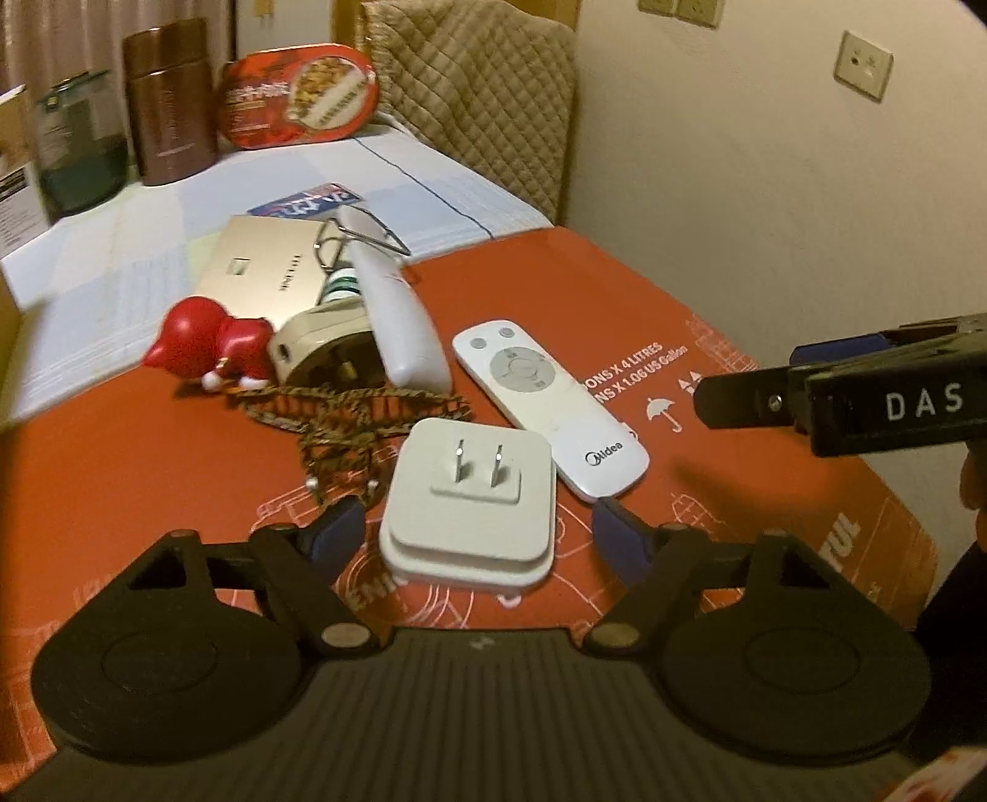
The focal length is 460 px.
Q: In a horizontally flipped copy of this photo, which side of the white plug adapter would the red figurine be on: right or left?
A: right
Q: After applying np.flipud to the image, which would appear higher, the white plug adapter or the red figurine?
A: the white plug adapter
Q: Which side of the red figurine, right or left in the image, would need padding to protect it from a sideways knock against the white plug adapter?
A: right
